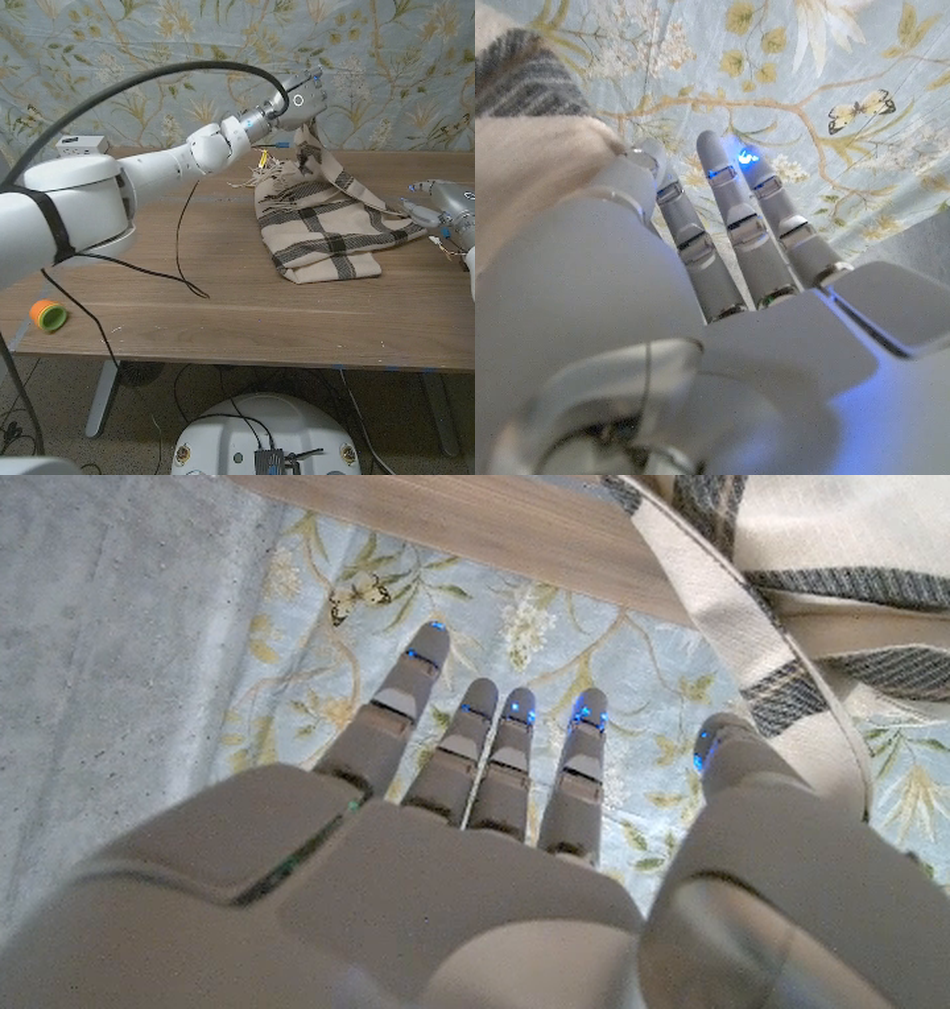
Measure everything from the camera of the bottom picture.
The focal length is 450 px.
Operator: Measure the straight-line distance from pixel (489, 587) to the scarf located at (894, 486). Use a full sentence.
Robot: In the real scene, pixel (489, 587) and the scarf located at (894, 486) are separated by 46.3 cm, point to point.
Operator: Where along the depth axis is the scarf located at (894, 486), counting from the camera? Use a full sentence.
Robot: Looking through the camera, the scarf located at (894, 486) is about 17.7 cm away.
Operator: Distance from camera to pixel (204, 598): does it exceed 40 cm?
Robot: Yes
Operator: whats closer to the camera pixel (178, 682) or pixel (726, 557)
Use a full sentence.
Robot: Of the two, pixel (178, 682) and pixel (726, 557), the one nearest the camera is pixel (726, 557).
